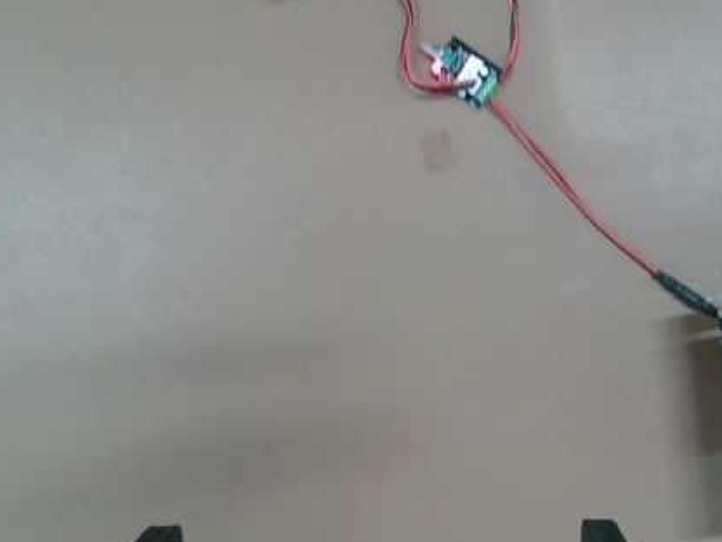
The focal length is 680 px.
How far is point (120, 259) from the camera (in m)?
0.553
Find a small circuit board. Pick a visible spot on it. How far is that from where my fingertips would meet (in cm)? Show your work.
Where the fingertips would meet: at (386, 538), depth ≈ 16.4 cm
Small circuit board: at (460, 66), depth ≈ 51.7 cm
Ahead = object depth − fingertip depth = 51.7 − 16.4 = 35.3 cm
Right of the fingertips ≈ 3.5 cm
Down from the fingertips ≈ -22.9 cm
Total distance = √(ahead² + right² + down²) = √(35.3² + 3.5² + (-22.9)²) = 42.2 cm
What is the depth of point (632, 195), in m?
0.532
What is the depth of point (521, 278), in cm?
54.2
